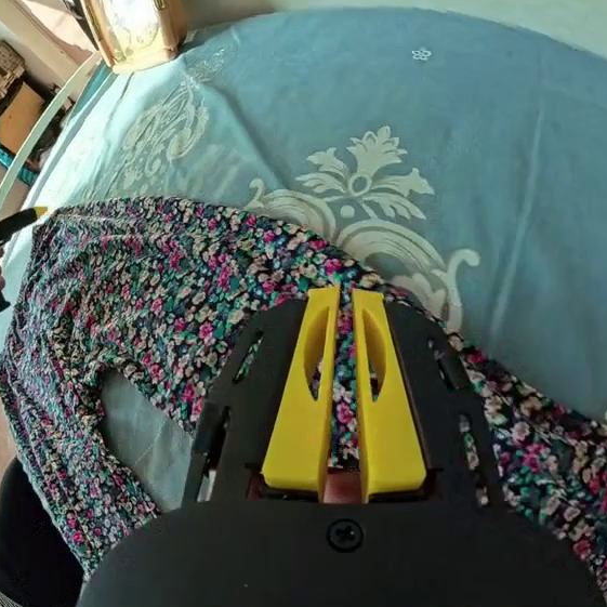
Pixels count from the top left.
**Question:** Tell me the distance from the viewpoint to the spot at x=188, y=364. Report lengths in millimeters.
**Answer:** 254 mm

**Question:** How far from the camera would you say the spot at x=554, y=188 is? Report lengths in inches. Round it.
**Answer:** 7 in

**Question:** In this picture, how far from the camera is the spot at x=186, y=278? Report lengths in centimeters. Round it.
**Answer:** 29 cm

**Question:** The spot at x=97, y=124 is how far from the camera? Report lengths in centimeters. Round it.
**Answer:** 55 cm

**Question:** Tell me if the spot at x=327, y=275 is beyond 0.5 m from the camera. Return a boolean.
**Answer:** False

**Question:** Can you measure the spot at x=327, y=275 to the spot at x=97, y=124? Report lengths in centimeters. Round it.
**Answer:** 71 cm

